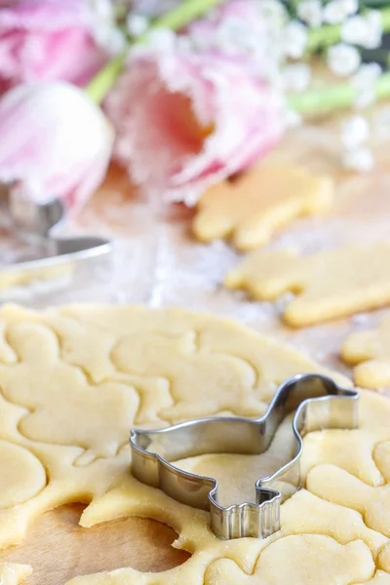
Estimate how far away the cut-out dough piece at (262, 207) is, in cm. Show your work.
Edges: (195, 237), (328, 176)
Actual size across the line of sight ≈ 6.2 cm
Apparent size = sqrt((328 - 195)^2 + (237 - 176)^2) = 146 px
Focal length ≈ 1970 px
Distance = focal length * actual size / apparent size = 1970 * 6.2 / 146 = 83.7 cm
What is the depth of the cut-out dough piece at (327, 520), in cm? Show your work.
Edges: (280, 508), (387, 538)
Actual size across the line of sight ≈ 3.7 cm
Apparent size = sqrt((387 - 280)^2 + (538 - 508)^2) = 111 px
Distance = focal length * actual size / apparent size = 1970 * 3.7 / 111 = 65.7 cm
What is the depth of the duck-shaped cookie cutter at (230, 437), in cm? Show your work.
Edges: (132, 473), (358, 397)
Actual size across the line of sight ≈ 8.2 cm
Apparent size = sqrt((358 - 132)^2 + (473 - 397)^2) = 238 px
Distance = focal length * actual size / apparent size = 1970 * 8.2 / 238 = 67.9 cm
